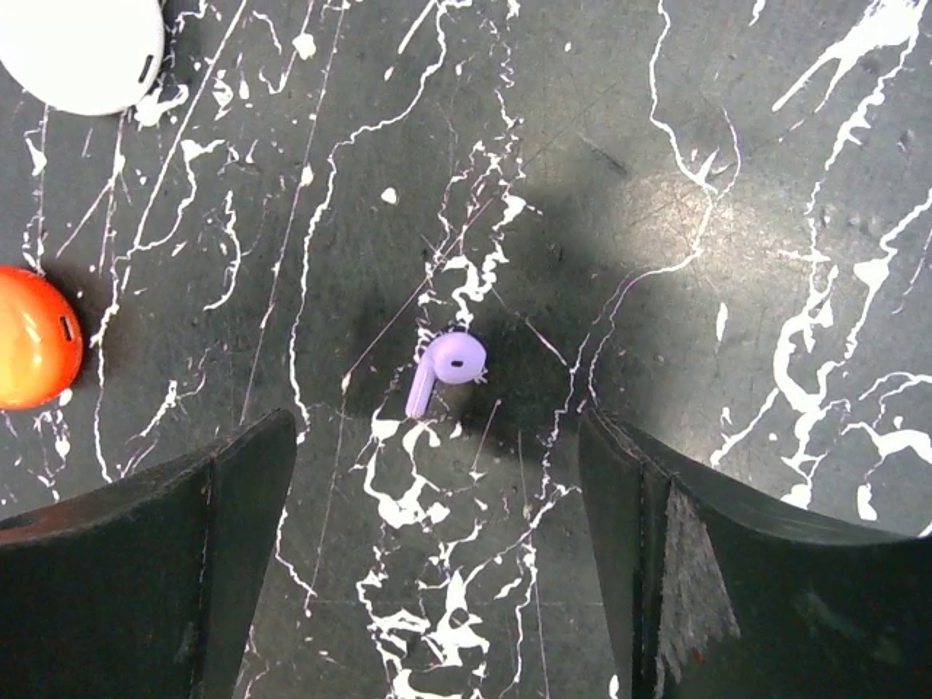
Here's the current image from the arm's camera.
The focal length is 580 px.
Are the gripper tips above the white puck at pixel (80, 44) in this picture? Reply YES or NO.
NO
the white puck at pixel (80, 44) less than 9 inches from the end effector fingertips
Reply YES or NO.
YES
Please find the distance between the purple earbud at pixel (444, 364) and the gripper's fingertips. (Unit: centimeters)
2.3 centimeters
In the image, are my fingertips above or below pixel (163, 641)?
above
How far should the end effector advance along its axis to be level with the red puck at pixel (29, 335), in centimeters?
4.3 centimeters
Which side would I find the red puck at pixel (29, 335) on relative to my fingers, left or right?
left
